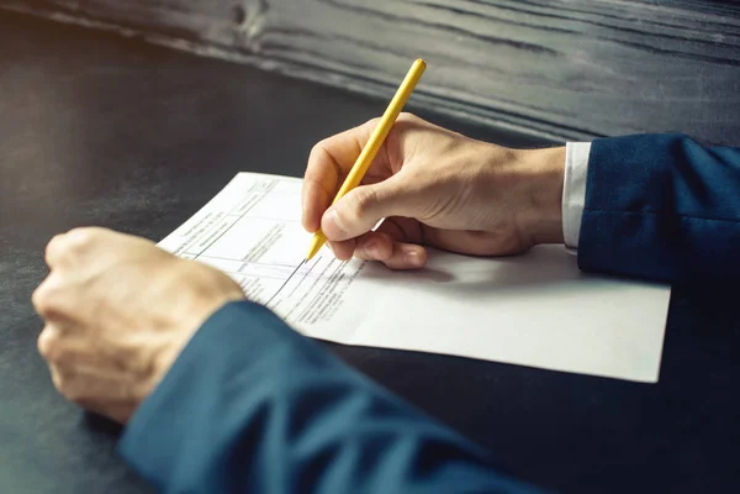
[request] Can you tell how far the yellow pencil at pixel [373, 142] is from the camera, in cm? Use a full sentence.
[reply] The yellow pencil at pixel [373, 142] appears at a camera distance of 68.8 cm.
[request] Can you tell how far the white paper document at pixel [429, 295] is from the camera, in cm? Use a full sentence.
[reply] The white paper document at pixel [429, 295] appears at a camera distance of 64.2 cm.
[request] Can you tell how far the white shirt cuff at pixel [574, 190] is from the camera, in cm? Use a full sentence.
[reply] The white shirt cuff at pixel [574, 190] appears at a camera distance of 68.4 cm.
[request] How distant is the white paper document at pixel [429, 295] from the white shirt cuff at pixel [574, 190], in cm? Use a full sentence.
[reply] A string stretched from the white shirt cuff at pixel [574, 190] to the white paper document at pixel [429, 295] would measure 10.7 cm.
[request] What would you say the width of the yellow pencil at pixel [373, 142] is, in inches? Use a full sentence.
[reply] The breadth of the yellow pencil at pixel [373, 142] is about 0.3 in.
